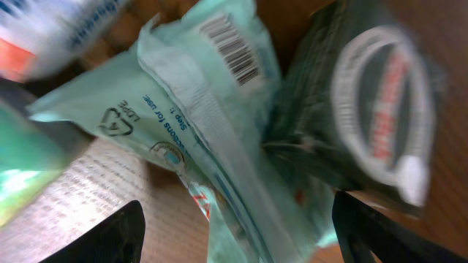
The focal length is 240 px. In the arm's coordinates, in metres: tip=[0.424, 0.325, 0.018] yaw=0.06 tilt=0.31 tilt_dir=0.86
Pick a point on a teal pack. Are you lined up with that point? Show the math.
Teal pack: at (155, 109)
Spot straight below the gripper: (231, 217)
Offset right in the image: about -0.027 m
Offset up in the image: about 0.044 m
Image right, in the arm's axes = (cos(yaw), sin(yaw)) = (cos(0.06), sin(0.06)) = (0.998, 0.060)
Image up, in the arm's axes = (-sin(yaw), cos(yaw)) = (-0.060, 0.998)
Move = offset right * image right + offset up * image up = -0.027 * (0.998, 0.060) + 0.044 * (-0.060, 0.998) = (-0.030, 0.042) m
New position = tip + move = (0.424, 0.325) + (-0.030, 0.042) = (0.394, 0.367) m
Distance to move = sqrt((-0.030)^2 + 0.042^2) = 0.052 m
Lined up (within 0.02 m)? 0.052 >= 0.02, so no
